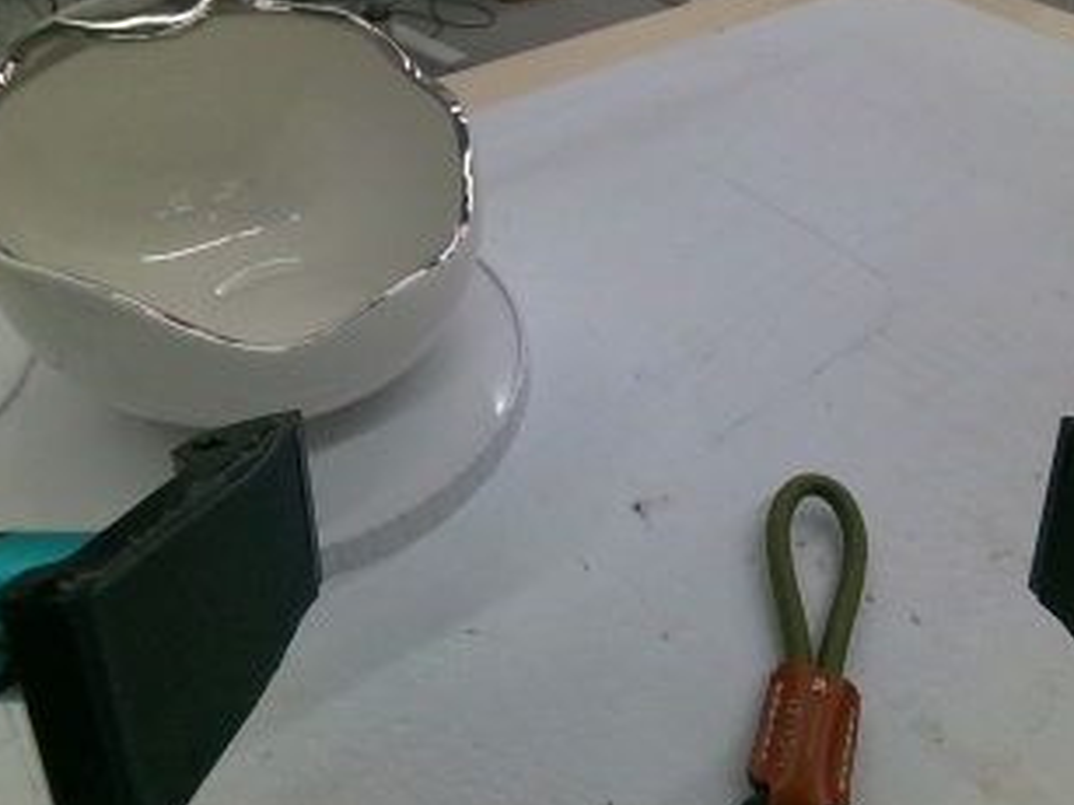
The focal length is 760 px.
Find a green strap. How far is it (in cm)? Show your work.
Location: (816, 484)
Opposite edges: (771, 572), (862, 572)
Span in pixels = 862 - 771 = 91 px
True span ≈ 2.8 cm
Depth = focal length * true span / span in pixels = 760 * 2.8 / 91 = 23.4 cm
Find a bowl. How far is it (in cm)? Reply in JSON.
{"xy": [215, 159], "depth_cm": 25.1}
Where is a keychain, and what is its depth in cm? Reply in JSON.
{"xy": [802, 761], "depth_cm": 18.1}
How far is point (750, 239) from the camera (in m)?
0.345
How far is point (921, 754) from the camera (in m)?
0.197
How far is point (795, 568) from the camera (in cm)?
23.2
